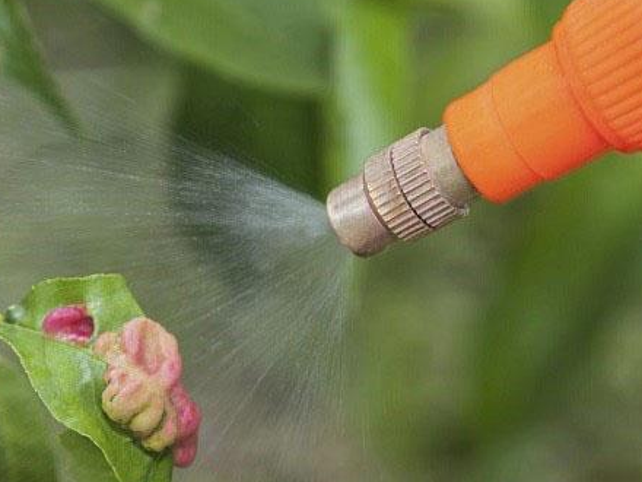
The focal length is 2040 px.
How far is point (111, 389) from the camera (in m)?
0.322
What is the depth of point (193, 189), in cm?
41.4
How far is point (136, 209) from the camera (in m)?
0.399
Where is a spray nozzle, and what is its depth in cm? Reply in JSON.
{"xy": [400, 194], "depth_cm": 34.8}
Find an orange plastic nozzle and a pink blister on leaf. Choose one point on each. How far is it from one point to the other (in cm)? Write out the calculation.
Orange plastic nozzle: at (596, 85), depth ≈ 34.1 cm
Pink blister on leaf: at (149, 389), depth ≈ 32.4 cm
Gap across the image ≈ 8.9 cm
Depth gap = 34.1 - 32.4 = 1.7 cm
Straight-line distance = sqrt(gap across the image^2 + depth gap^2) = sqrt(8.9^2 + 1.7^2) = 9.1 cm
